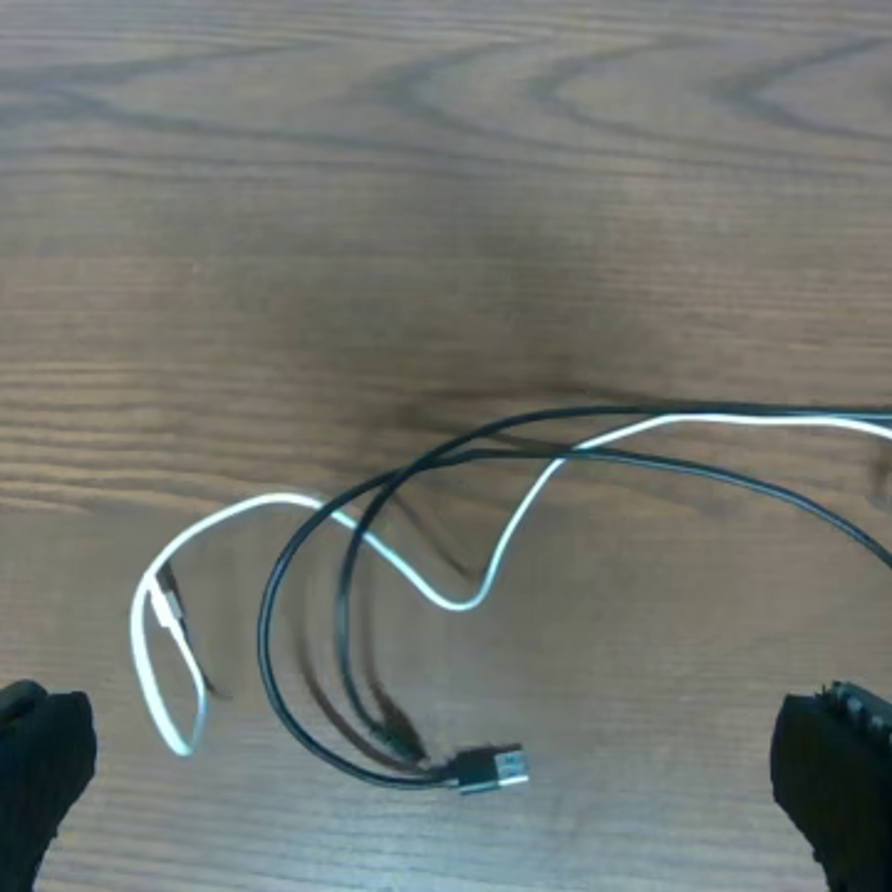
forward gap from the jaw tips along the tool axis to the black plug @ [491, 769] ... 17.9 cm
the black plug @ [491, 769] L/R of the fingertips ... right
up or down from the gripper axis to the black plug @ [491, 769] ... down
